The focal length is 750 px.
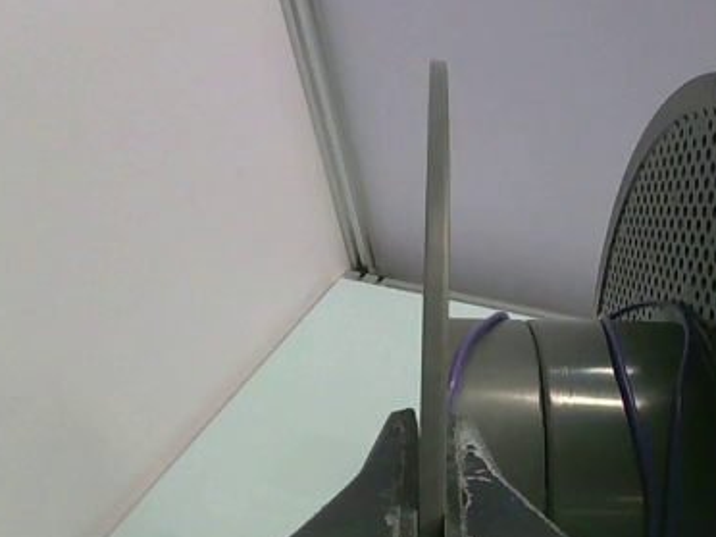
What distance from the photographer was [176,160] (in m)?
0.785

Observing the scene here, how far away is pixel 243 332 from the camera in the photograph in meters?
0.910

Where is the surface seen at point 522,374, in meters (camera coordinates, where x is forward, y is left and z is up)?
(0.173, -0.039, -0.024)

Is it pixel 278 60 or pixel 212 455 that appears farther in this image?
pixel 278 60

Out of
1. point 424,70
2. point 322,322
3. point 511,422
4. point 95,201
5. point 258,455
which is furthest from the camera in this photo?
point 322,322

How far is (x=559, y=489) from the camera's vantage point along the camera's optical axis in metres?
0.158

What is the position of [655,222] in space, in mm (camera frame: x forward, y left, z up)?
(205, -84, 14)

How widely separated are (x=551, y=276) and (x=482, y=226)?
10.9cm

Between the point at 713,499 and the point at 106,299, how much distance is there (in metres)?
0.663

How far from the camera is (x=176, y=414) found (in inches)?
32.73

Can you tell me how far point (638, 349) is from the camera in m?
0.176

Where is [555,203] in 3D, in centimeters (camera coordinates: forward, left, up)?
(87.7, -23.3, 7.9)

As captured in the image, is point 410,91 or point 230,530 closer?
point 230,530

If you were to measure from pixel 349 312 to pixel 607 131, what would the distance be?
0.389 metres

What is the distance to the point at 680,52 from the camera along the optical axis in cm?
70.6

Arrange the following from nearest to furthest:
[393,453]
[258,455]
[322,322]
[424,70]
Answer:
[393,453]
[258,455]
[424,70]
[322,322]

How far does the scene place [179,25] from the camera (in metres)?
0.768

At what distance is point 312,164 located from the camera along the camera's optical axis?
0.980 meters

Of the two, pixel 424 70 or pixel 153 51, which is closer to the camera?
pixel 153 51

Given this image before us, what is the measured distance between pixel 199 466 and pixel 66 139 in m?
0.354

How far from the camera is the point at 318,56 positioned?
3.003ft

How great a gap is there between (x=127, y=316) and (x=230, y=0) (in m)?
0.340

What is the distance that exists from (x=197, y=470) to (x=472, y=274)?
0.436m
